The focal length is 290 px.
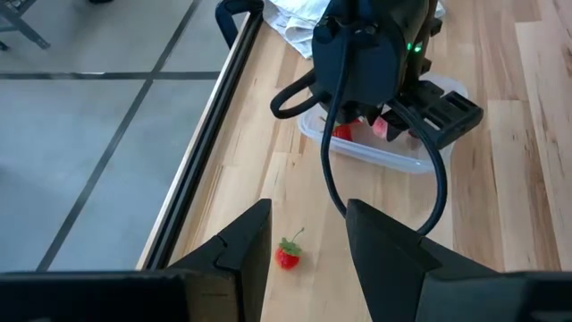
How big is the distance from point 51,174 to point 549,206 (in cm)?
229.7

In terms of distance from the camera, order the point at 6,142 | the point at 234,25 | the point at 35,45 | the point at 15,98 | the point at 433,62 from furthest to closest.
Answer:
the point at 35,45 → the point at 15,98 → the point at 6,142 → the point at 234,25 → the point at 433,62

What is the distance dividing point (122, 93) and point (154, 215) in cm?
107.2

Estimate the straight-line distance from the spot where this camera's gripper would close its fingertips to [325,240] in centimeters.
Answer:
22.9

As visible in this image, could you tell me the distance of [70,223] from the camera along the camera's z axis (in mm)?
1562

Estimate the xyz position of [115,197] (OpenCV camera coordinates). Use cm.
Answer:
(-94.3, 18.2, 157.2)

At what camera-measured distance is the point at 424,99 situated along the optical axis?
264 millimetres

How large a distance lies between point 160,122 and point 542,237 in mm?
1860

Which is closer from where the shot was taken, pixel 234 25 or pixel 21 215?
pixel 234 25

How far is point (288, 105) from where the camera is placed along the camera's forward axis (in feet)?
1.43

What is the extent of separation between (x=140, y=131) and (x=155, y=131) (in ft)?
0.36

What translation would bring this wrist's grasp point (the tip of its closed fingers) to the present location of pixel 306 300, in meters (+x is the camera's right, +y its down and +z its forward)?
(0.009, 0.123, 0.191)

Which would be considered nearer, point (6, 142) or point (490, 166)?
point (490, 166)

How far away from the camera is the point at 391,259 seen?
0.236 feet

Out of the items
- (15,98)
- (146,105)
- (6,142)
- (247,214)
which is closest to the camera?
(247,214)

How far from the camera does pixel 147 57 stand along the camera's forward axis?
7.144 feet

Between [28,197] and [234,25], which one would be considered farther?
[28,197]

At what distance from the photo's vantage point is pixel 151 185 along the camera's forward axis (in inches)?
61.13

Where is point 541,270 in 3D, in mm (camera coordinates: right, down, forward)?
(234, 98, 264)

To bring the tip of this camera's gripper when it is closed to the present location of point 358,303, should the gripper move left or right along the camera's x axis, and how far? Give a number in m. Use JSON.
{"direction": "right", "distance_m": 0.060}

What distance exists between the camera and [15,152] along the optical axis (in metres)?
1.98

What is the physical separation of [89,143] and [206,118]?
71.13 inches

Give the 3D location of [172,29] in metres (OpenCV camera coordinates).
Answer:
(-0.924, -1.081, 2.305)

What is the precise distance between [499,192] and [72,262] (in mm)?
1784

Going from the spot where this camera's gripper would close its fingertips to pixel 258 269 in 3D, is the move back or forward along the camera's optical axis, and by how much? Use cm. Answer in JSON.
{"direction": "back", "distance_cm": 3.1}

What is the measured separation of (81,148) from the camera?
1.84 meters

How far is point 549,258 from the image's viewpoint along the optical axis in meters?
0.27
